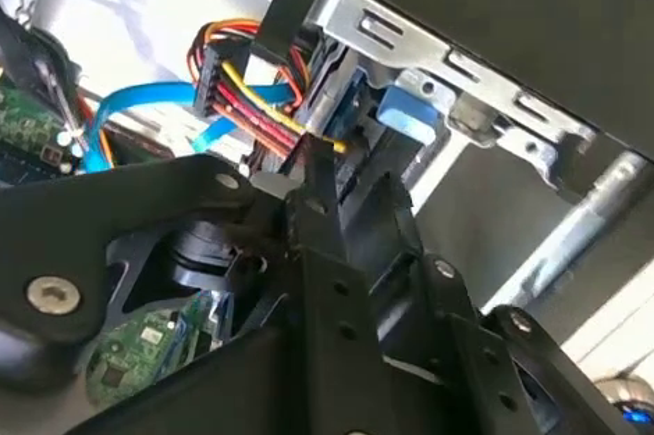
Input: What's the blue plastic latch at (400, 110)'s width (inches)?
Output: Approximately 0.4 in.
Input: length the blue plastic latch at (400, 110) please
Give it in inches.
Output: 0.6 in, roughly.
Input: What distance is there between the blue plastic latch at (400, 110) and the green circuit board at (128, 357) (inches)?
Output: Close to 12.8 in.
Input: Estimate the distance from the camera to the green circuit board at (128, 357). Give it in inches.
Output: Roughly 15.8 in.
